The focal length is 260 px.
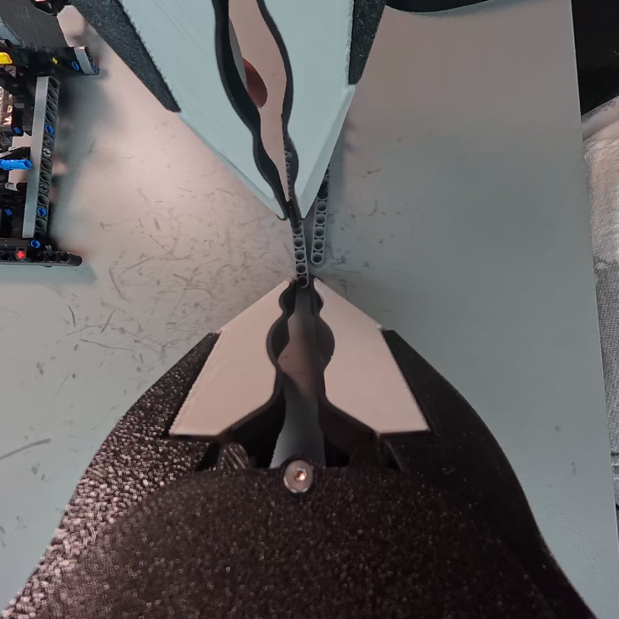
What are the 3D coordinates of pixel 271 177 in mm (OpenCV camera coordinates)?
(-17, -59, 117)

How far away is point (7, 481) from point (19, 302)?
4.15 inches

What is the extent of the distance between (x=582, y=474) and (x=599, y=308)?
86 mm

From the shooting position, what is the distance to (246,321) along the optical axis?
0.102 meters

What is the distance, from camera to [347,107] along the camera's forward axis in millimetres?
93

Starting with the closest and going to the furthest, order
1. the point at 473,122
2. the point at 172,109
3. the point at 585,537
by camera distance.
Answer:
the point at 172,109
the point at 585,537
the point at 473,122

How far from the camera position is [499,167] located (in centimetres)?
15.8

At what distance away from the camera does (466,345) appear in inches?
5.55

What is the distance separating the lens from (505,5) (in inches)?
7.01

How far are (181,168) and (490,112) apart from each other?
20.5 cm

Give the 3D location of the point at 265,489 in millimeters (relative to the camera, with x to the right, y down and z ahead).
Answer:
(-8, 34, 50)

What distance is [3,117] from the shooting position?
17.2cm

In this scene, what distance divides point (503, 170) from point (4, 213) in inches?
12.51

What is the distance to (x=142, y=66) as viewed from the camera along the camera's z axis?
0.262ft

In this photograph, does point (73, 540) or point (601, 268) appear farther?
point (601, 268)

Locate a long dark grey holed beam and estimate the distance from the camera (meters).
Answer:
[300, 251], 0.151 meters

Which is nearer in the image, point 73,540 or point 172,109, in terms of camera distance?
point 73,540

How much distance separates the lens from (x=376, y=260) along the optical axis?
0.506 feet

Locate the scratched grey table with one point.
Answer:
(151,301)
